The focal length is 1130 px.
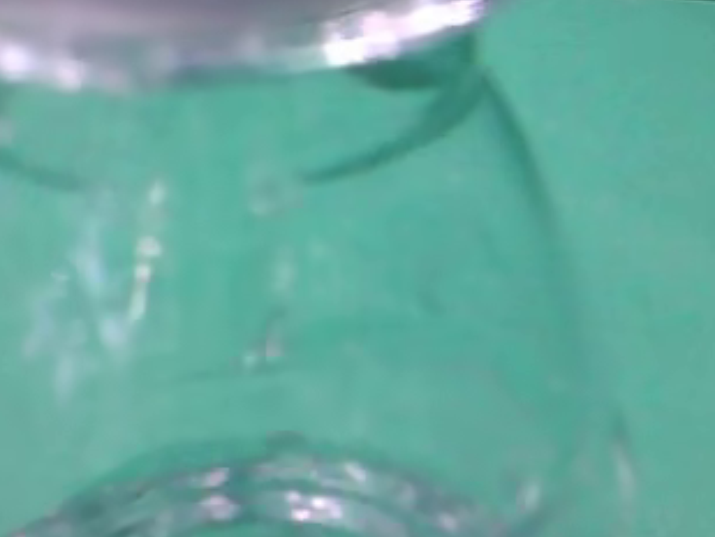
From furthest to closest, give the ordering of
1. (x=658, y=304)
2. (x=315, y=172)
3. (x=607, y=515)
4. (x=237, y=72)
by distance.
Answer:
(x=237, y=72), (x=315, y=172), (x=658, y=304), (x=607, y=515)

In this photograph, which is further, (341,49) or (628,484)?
(341,49)

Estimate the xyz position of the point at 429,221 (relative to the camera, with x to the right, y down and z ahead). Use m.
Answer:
(0.020, -0.013, 0.320)

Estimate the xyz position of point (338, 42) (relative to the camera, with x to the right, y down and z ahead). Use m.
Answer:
(-0.007, -0.082, 0.413)

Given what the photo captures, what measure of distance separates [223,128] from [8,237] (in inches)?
3.23

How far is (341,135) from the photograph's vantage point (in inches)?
14.13

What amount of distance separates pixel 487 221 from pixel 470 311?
41 millimetres

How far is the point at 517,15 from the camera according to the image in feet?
1.404

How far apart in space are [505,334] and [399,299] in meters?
0.028

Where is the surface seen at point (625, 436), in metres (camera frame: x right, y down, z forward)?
(0.058, 0.036, 0.254)

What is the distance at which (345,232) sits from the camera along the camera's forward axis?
316 mm

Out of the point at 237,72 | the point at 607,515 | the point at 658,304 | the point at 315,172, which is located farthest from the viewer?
the point at 237,72

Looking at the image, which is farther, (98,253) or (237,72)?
(237,72)

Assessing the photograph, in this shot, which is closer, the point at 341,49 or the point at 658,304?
the point at 658,304

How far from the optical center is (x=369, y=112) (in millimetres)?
371

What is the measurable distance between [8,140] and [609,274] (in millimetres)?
189

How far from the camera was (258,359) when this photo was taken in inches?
10.74

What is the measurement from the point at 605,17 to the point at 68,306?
0.768 feet

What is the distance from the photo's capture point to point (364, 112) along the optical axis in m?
0.371

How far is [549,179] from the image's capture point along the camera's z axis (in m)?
0.338

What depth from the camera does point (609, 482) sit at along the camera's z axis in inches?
9.57

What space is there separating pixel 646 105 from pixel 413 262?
0.371ft

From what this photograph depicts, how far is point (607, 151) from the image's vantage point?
349 millimetres
